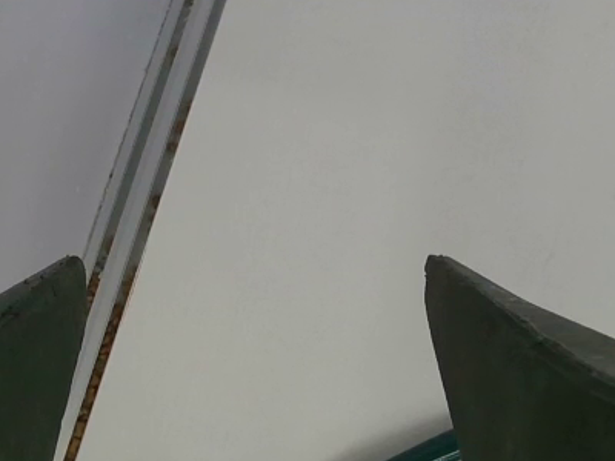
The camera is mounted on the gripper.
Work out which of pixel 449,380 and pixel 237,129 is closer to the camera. pixel 449,380
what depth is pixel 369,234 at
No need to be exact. 362mm
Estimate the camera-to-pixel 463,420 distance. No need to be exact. 128mm
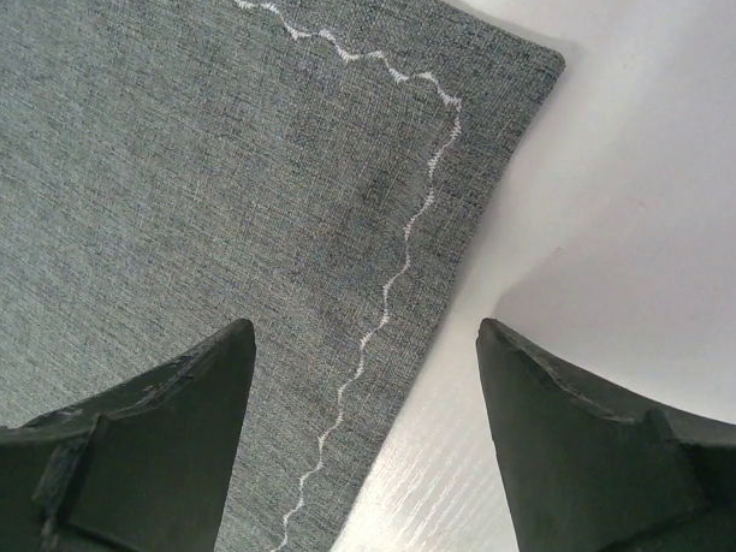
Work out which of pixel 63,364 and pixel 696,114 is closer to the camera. pixel 696,114
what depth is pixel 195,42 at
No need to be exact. 167mm
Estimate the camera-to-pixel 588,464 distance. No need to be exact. 76mm
